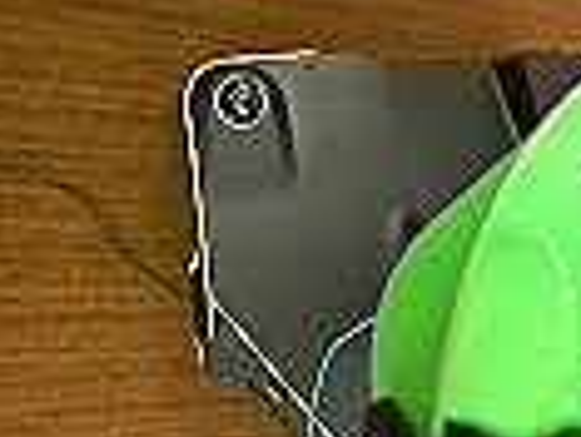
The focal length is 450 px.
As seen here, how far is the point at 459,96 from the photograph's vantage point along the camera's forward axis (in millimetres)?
580

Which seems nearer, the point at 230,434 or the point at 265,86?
the point at 265,86

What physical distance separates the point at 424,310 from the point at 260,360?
305 millimetres

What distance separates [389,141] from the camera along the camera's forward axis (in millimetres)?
502

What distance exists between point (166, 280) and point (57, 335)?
6.67 inches

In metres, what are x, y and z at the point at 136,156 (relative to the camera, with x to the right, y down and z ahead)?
(-0.240, -0.097, 0.724)

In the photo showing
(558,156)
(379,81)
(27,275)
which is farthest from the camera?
(27,275)

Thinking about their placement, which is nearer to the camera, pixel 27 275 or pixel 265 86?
pixel 265 86

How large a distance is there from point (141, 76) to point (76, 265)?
1.022ft

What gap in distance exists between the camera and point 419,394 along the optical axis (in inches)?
5.30

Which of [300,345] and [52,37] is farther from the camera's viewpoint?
[52,37]

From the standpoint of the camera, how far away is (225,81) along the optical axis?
47.2 centimetres

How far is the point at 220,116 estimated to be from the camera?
471 millimetres

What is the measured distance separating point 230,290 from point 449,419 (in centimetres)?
33.1

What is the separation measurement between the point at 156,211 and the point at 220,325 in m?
0.343

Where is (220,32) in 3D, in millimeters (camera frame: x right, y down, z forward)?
(-117, -317, 777)

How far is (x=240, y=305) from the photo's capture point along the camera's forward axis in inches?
17.07

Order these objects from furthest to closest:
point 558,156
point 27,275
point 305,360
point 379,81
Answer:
1. point 27,275
2. point 379,81
3. point 305,360
4. point 558,156

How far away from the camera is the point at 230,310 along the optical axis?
43.1 cm

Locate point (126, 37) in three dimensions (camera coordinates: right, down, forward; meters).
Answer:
(-0.262, -0.292, 0.745)

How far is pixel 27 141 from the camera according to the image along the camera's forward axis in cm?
69.9

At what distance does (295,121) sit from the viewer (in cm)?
48.7

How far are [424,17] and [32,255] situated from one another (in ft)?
2.620
